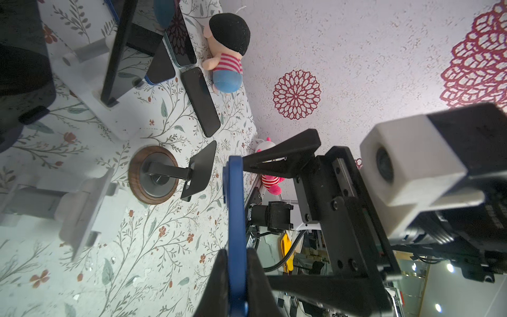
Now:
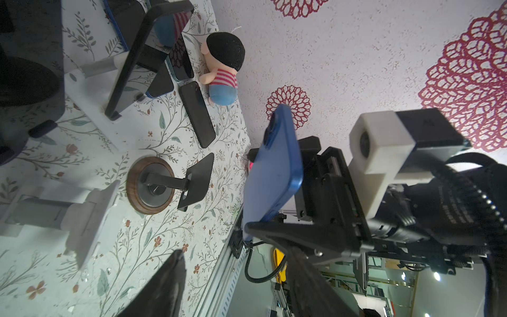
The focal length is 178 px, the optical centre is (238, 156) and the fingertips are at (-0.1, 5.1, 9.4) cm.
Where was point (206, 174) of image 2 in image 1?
[208, 163]
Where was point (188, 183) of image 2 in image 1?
[191, 173]
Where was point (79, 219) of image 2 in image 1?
[72, 209]
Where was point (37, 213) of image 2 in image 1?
[32, 203]
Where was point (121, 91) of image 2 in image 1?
[114, 75]
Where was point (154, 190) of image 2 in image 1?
[157, 180]
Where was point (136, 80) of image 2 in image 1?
[136, 67]
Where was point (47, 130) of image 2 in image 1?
[38, 116]
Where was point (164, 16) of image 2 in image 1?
out of view
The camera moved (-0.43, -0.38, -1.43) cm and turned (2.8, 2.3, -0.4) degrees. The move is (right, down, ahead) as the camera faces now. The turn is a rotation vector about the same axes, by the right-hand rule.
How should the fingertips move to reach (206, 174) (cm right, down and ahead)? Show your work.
Match in image 1: (208, 163)
Lens distortion: small
Without the rotation = (208, 163) rotated by (-2.8, -2.3, 0.4) degrees = (200, 172)
Shift in x = 200 - 206 = -6 px, too small to triangulate
Estimated depth ≈ 25.3 cm
Right of the camera ≈ -4.6 cm
Down from the camera ≈ 2.3 cm
Offset = (right, down, depth) - fingertips = (-4.6, 2.3, 25.3) - (-0.1, 5.1, 9.4) = (-4.5, -2.8, 15.9) cm
Between the fingers? no
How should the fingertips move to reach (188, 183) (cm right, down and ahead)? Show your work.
Match in image 1: (191, 173)
Lens distortion: small
Without the rotation = (191, 173) rotated by (-2.8, -2.3, 0.4) degrees = (183, 182)
Shift in x = 183 - 188 = -5 px, too small to triangulate
Estimated depth ≈ 28.5 cm
Right of the camera ≈ -8.1 cm
Down from the camera ≈ 4.0 cm
Offset = (right, down, depth) - fingertips = (-8.1, 4.0, 28.5) - (-0.1, 5.1, 9.4) = (-8.0, -1.1, 19.1) cm
Between the fingers? no
